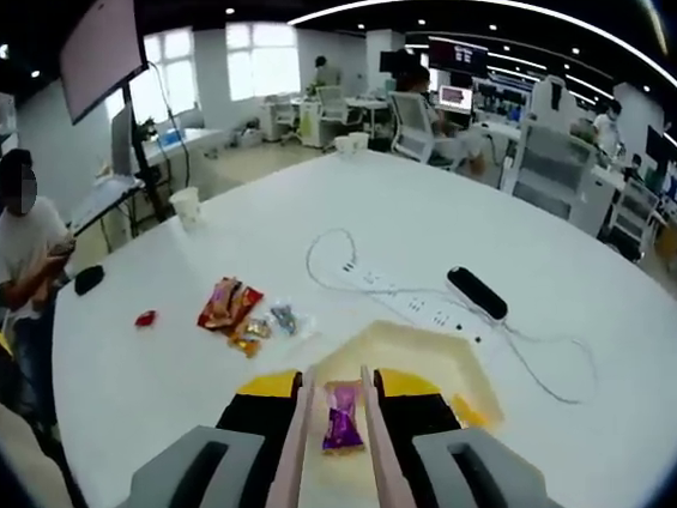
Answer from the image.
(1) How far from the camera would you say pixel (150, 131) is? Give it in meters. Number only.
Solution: 1.788
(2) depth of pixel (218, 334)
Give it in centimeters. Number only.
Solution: 31.1
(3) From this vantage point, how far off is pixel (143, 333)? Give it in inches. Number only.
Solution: 11.8
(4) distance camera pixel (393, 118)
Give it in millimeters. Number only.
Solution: 3490
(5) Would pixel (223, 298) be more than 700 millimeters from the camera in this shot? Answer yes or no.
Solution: No.
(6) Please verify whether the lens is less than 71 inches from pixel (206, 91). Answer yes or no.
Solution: No.
